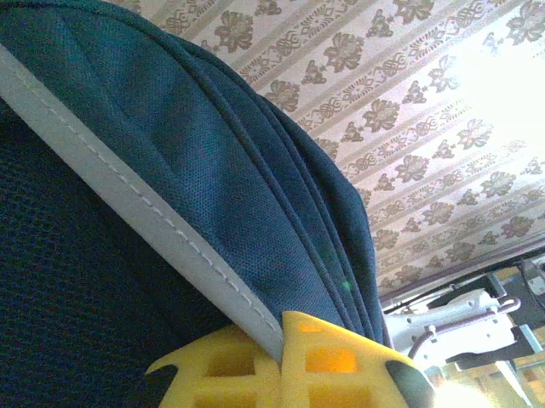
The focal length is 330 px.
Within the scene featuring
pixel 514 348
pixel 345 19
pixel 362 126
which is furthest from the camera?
pixel 362 126

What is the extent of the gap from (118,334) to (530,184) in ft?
2.862

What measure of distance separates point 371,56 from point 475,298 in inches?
17.10

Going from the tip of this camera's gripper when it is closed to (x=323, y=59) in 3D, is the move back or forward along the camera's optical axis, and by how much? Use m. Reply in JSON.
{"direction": "forward", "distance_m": 0.501}

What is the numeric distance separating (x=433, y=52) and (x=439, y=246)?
18.23 inches

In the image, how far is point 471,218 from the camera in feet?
2.529

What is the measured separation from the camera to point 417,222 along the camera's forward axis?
0.782 meters

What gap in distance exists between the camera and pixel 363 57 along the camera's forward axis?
0.590 meters

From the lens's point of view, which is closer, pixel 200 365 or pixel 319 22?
pixel 200 365

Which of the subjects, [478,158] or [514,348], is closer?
[514,348]

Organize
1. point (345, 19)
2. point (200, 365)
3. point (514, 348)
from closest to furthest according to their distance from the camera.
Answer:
point (200, 365), point (514, 348), point (345, 19)

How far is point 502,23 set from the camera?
0.553m

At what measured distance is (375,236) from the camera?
810mm

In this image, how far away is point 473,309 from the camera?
1.166 ft

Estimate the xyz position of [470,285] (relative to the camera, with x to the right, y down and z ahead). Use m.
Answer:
(0.240, 0.099, 0.404)

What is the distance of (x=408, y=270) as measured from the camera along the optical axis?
867 mm

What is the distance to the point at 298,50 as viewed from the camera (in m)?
0.587

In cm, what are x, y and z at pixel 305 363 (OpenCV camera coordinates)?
(0.6, 3.1, 6.4)

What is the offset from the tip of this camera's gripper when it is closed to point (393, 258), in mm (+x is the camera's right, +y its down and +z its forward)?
(301, 105, 752)

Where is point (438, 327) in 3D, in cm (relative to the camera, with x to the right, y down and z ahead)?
(16.5, 12.4, 33.2)

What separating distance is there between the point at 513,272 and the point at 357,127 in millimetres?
544

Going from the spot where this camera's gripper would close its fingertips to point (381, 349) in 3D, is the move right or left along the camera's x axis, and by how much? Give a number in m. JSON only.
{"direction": "right", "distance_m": 0.020}

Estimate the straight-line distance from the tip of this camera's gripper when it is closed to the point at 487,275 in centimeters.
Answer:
39.4

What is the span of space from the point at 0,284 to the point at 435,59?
2.227ft

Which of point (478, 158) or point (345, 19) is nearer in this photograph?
point (345, 19)

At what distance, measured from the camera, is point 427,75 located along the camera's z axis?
602mm
